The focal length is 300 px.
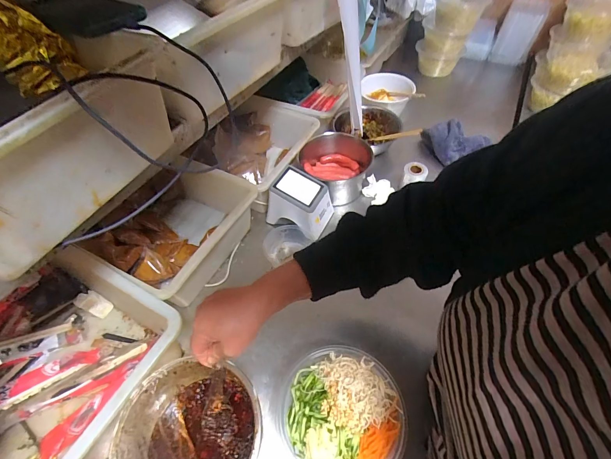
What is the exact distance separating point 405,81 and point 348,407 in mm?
928

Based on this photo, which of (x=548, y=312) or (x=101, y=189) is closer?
(x=548, y=312)

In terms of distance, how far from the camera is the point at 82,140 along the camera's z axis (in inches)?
11.04

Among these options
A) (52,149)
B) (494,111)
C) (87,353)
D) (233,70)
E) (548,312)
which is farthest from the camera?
(494,111)

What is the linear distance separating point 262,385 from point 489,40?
1346mm

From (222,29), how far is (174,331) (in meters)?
0.402

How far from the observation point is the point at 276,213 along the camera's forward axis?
0.664m

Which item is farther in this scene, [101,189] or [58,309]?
[58,309]

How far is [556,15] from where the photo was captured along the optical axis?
3.277 feet

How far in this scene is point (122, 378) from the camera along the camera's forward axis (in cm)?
47.8

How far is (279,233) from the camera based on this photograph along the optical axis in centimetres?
65.1

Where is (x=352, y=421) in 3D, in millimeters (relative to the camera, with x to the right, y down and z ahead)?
(60, 249, 394)

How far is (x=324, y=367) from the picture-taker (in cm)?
43.8

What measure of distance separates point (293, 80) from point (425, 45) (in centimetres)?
52.3

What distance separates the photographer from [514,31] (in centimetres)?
104.4

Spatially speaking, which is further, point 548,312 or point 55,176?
point 55,176

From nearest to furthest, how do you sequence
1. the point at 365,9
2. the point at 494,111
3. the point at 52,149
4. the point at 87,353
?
the point at 52,149 < the point at 87,353 < the point at 365,9 < the point at 494,111

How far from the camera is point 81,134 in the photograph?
0.906ft

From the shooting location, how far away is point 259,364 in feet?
1.652

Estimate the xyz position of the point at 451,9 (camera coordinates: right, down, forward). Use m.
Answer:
(0.452, -0.678, 0.941)

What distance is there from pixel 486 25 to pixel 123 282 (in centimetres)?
134.7

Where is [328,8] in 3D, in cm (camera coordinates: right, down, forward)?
(4.3, -41.7, 57.5)

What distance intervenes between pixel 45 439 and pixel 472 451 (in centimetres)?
55.9
